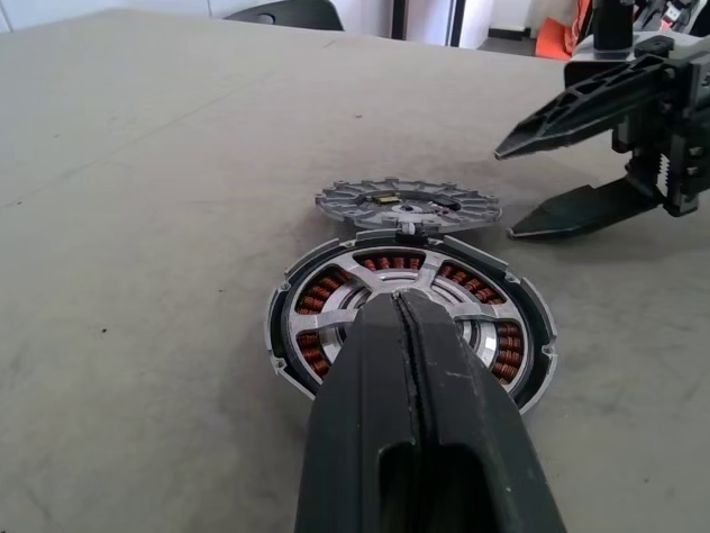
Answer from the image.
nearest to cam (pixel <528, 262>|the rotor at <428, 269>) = The rotor at <428, 269>
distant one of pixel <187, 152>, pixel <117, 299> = Pixel <187, 152>
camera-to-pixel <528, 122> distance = 195 millimeters
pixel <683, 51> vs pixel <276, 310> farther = Pixel <683, 51>
